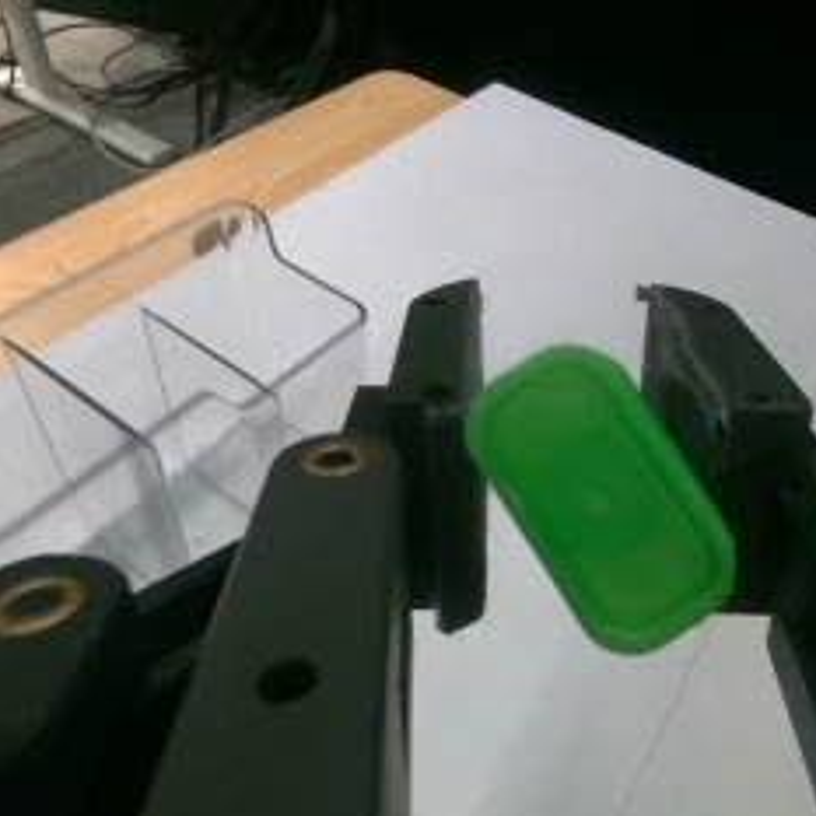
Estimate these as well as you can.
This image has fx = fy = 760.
How broad is the green lid located at (600, 502)? Reply in plain English.
Answer: The estimated width of the green lid located at (600, 502) is 1.9 centimetres.
How long is the green lid located at (600, 502) at its longest point? Reply in plain English.
Answer: The physical length of the green lid located at (600, 502) comes to roughly 3.3 centimetres.
Tell me how far into the scene the green lid located at (600, 502) sits, measured from the camera. Reply in plain English.
Answer: The green lid located at (600, 502) lies at roughly 8.0 centimetres from the camera.
